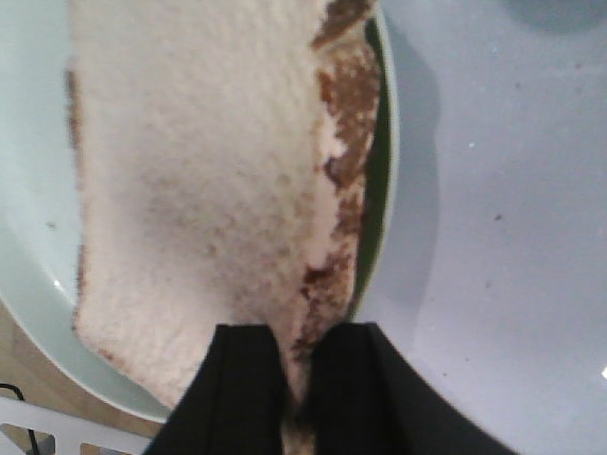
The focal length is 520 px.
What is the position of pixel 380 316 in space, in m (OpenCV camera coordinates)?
(0.022, 0.025, 0.150)

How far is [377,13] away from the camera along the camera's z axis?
106 millimetres

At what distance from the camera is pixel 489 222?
0.131 m

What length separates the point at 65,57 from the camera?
185 mm

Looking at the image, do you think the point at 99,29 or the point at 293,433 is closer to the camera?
the point at 293,433

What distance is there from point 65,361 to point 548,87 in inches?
7.17

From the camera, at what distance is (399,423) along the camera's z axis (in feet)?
0.254

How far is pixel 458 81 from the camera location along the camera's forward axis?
0.418 feet

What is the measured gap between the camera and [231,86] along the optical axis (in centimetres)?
12.3

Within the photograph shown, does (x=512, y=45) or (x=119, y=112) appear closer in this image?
(x=512, y=45)

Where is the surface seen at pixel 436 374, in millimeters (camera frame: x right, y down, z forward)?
(36, 40, 145)

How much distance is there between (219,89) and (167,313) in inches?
2.62

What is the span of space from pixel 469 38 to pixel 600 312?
0.070 metres

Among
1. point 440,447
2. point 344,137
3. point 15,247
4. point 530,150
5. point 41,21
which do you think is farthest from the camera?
point 15,247

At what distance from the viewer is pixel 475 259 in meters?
0.134

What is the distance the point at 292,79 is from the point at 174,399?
0.101m

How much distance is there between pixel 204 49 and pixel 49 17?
92mm

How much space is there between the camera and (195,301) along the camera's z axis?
0.463ft

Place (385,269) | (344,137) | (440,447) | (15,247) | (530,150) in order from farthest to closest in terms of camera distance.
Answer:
1. (15,247)
2. (385,269)
3. (530,150)
4. (344,137)
5. (440,447)

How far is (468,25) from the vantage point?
0.124 m

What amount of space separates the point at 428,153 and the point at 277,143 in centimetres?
4.3

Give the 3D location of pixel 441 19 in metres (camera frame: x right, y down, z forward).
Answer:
(0.033, -0.050, 0.126)

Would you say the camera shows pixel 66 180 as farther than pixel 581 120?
Yes
